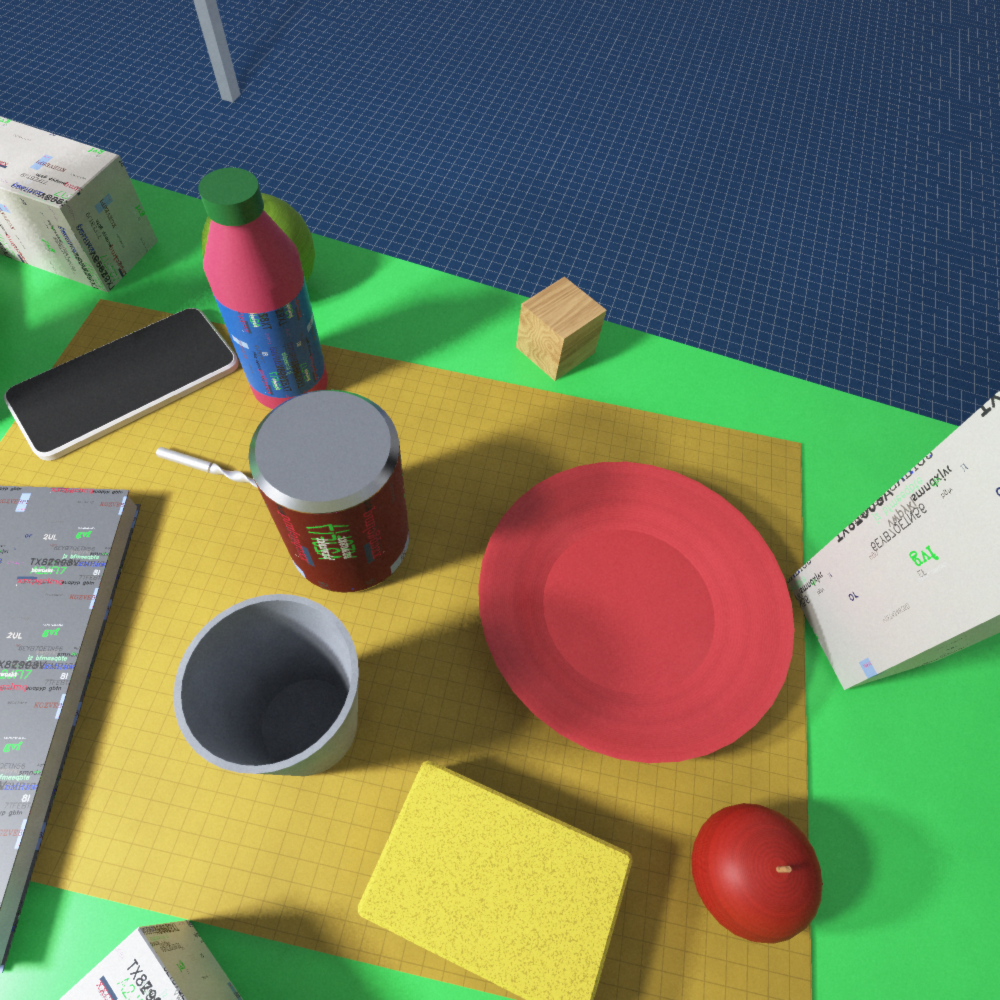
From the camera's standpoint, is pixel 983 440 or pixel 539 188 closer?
pixel 983 440

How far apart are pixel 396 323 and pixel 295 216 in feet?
0.336

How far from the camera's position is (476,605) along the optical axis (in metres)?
0.417

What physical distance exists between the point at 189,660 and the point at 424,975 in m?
0.188

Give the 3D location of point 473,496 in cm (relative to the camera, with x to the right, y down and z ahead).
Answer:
(-1.8, -0.2, 45.5)

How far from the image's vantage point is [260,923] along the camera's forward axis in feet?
1.083

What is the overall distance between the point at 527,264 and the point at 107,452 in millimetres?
1159

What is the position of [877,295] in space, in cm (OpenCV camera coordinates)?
(82.5, -44.7, 148.7)

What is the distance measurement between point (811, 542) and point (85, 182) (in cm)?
55.6

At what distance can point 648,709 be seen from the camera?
1.264 feet

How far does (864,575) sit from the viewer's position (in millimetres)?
368

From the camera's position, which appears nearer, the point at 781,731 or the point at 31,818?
the point at 31,818

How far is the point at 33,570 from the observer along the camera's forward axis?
1.278 ft

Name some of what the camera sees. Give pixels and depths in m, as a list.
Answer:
- can [334, 487]: 0.326 m
- bottle [260, 290]: 0.384 m

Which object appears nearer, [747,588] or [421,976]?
[421,976]

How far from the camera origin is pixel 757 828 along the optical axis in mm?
319

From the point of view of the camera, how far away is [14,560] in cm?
39.2

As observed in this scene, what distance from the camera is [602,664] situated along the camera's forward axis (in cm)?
40.0
